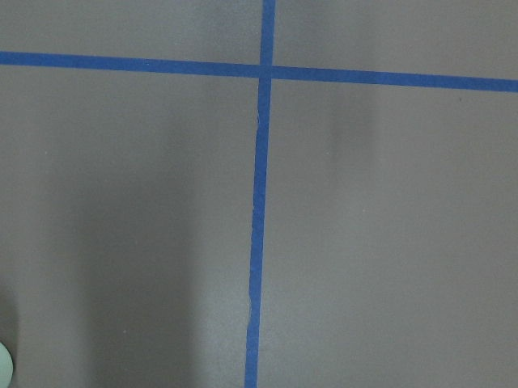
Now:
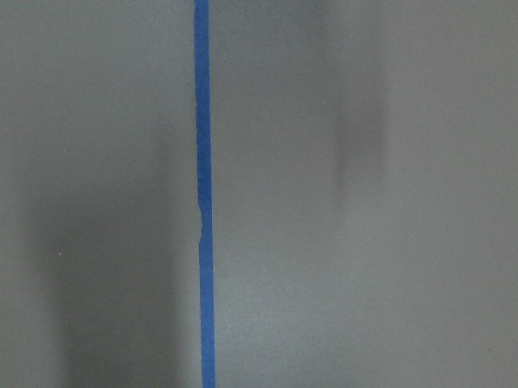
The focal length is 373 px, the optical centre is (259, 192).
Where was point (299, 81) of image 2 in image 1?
[342, 190]
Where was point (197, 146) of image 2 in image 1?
[250, 242]
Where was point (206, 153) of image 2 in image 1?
[258, 247]
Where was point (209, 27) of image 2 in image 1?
[267, 141]
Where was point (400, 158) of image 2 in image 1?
[426, 259]
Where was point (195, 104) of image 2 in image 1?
[251, 206]
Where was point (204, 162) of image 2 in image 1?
[255, 256]
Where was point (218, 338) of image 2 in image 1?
out of view
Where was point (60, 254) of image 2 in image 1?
[123, 330]
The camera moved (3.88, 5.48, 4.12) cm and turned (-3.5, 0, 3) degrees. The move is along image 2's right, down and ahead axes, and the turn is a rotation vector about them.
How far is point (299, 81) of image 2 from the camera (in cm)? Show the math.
Same point in image 1: (342, 190)
Lens distortion: small
With the camera's turn undone = (342, 190) rotated by (3.5, 0, -3) degrees = (341, 163)
Shift in y = 163 − 81 = 82 px
Pixels from centre = 163 − 192 = -29 px
Depth = (focal length × move down − pixels from centre × move ahead) / shift = (373 × 5.48 − (-29) × 4.12) / 82 = (2044.04 − (-119.48)) / 82 = 2163.52 / 82 = 26.4 cm
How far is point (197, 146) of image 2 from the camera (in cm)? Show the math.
Same point in image 1: (250, 242)
Lens distortion: small
With the camera's turn undone = (250, 242) rotated by (3.5, 0, -3) degrees = (252, 219)
Shift in y = 219 − 146 = 73 px
Pixels from centre = 219 − 192 = 27 px
Depth = (focal length × move down − pixels from centre × move ahead) / shift = (373 × 5.48 − 27 × 4.12) / 73 = (2044.04 − 111.24) / 73 = 1932.8 / 73 = 26.5 cm
